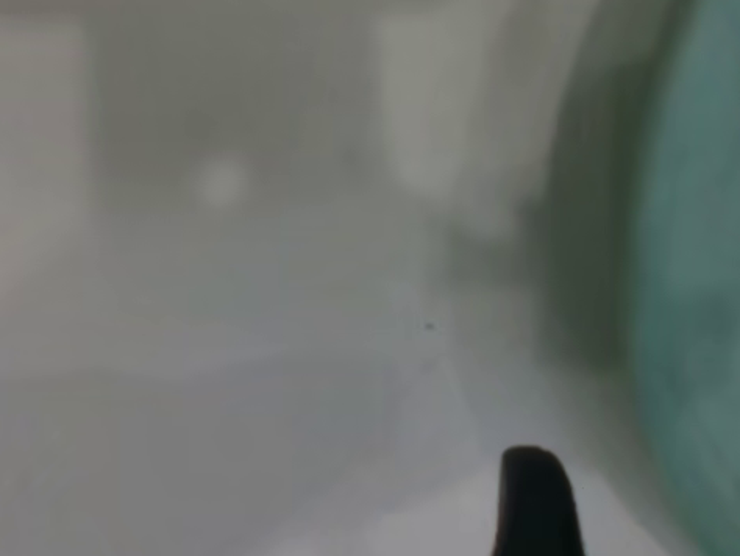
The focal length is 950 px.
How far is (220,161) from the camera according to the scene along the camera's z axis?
0.557ft

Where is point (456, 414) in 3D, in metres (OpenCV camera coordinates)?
(0.017, 0.028, 0.191)

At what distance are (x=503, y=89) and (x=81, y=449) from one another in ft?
0.33

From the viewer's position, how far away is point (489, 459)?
0.640 feet

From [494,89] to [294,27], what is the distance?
3.8 centimetres

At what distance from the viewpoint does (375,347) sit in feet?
0.60

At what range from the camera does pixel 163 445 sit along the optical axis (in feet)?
0.59

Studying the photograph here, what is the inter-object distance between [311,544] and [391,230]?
66 millimetres

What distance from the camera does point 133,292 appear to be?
0.17 meters

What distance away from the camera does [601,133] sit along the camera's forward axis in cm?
18.1

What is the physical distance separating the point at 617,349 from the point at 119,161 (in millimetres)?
103

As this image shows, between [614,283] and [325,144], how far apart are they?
0.07m

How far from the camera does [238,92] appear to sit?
168mm

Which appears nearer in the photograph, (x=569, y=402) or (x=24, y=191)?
(x=24, y=191)

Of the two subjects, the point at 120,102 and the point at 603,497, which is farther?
the point at 603,497

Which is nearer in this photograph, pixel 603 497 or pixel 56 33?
pixel 56 33

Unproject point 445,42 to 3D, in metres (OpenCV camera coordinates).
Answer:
(0.014, -0.042, 0.173)

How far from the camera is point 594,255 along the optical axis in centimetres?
18.8

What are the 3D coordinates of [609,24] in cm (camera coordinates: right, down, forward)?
(4.4, -4.7, 17.6)

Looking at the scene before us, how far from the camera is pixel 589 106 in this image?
180 mm
